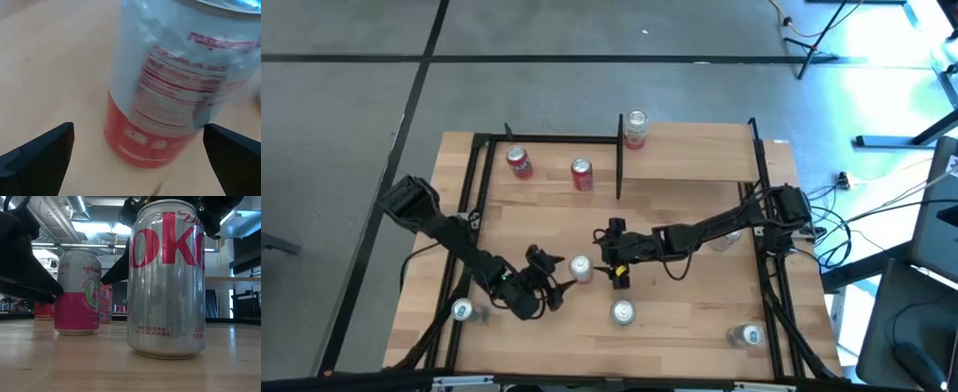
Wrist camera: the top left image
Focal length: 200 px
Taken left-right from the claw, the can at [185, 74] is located 0.016 m to the right.
